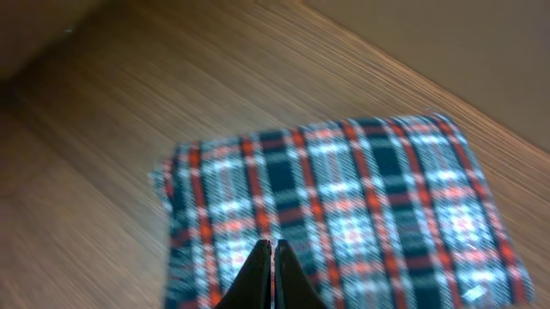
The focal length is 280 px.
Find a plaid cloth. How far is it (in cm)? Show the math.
Pixel: (304, 168)
Edge pixels: (170, 227), (496, 208)
Size in pixels = √((496 - 170)² + (227 - 208)²) = 327 px
Physical size ≈ 23.1 cm
Depth = focal length × physical size / size in pixels = 280 × 23.1 / 327 = 19.8 cm
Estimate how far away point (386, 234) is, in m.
0.190
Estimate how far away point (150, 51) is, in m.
0.290
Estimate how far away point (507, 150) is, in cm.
25.3
